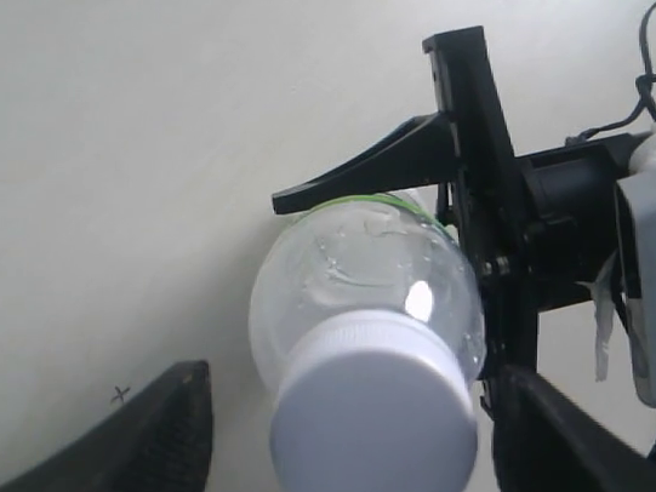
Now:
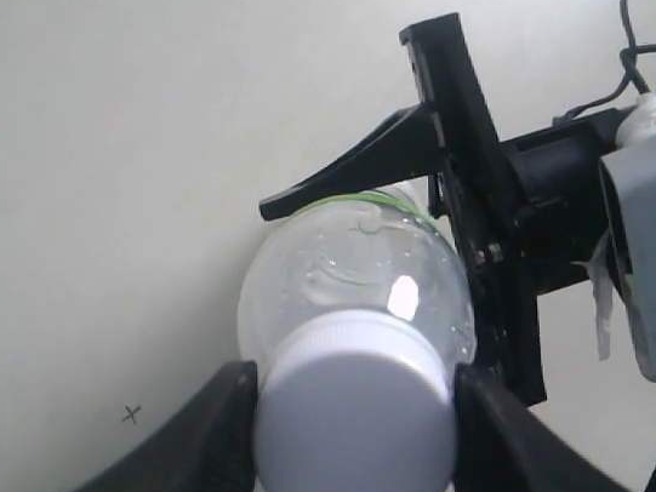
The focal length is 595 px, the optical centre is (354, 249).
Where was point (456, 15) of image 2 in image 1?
[481, 28]
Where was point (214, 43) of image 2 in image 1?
[235, 32]
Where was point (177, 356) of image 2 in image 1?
[172, 342]
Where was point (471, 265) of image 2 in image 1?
[478, 276]
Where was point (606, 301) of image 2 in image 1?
[607, 323]
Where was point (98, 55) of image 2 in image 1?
[119, 34]
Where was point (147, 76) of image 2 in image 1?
[166, 60]
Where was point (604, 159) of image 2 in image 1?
[620, 183]
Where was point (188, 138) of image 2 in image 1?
[201, 125]
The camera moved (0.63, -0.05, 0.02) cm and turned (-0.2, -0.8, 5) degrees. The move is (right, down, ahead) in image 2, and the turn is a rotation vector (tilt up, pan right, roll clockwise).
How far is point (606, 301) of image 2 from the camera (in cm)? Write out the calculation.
In image 1: (607, 323)
Lens distortion: small
Without the rotation = (607, 323) rotated by (0.2, 0.8, -5) degrees = (622, 299)
Parallax in x = 622 - 606 = 16 px
Pixels from centre = 622 - 354 = 268 px
Depth = (focal length * move right - pixels from centre * move ahead) / parallax = (595 * 0.63 - 268 * 0.02) / 16 = (374.85 - 5.36) / 16 = 369.49 / 16 = 23.1 cm
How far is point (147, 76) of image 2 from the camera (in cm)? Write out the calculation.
In image 1: (166, 60)
Lens distortion: small
Without the rotation = (166, 60) rotated by (0.2, 0.8, -5) degrees = (159, 75)
Parallax in x = 159 - 147 = 12 px
Pixels from centre = 159 - 354 = -195 px
Depth = (focal length * move right - pixels from centre * move ahead) / parallax = (595 * 0.63 - (-195) * 0.02) / 12 = (374.85 - (-3.9)) / 12 = 378.75 / 12 = 31.6 cm
